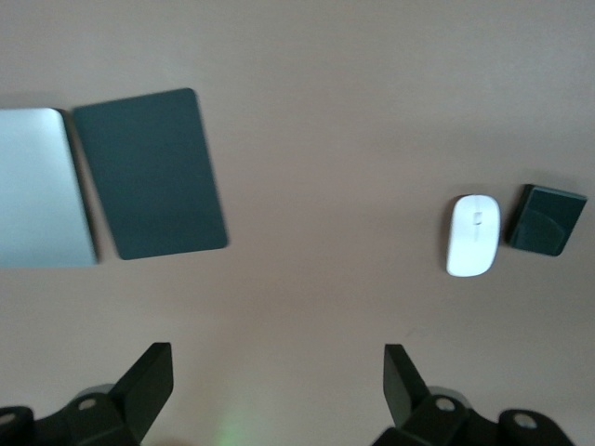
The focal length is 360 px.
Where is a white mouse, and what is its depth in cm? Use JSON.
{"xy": [473, 234], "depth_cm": 45.0}
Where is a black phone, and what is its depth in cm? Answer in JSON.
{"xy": [550, 219], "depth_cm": 45.4}
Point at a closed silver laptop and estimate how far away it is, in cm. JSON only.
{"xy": [42, 186], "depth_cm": 46.2}
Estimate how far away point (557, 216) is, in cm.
45.2
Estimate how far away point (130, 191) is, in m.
0.470
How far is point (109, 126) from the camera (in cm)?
44.4
